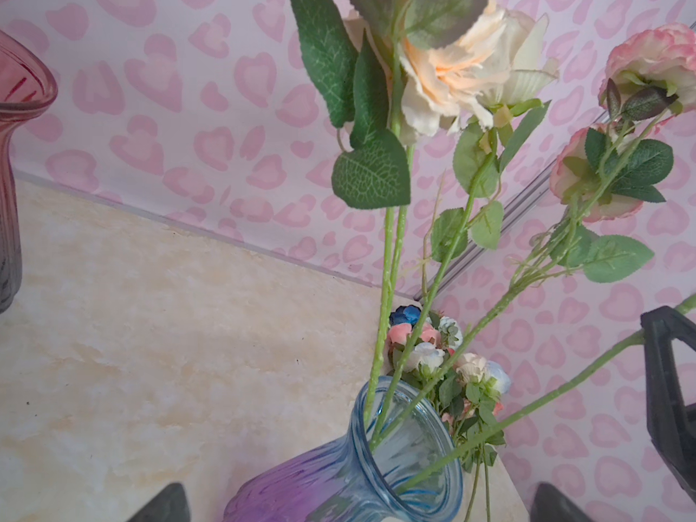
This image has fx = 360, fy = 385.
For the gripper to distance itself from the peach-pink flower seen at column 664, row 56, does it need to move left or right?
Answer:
left
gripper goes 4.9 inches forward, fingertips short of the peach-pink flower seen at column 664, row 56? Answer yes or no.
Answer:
yes
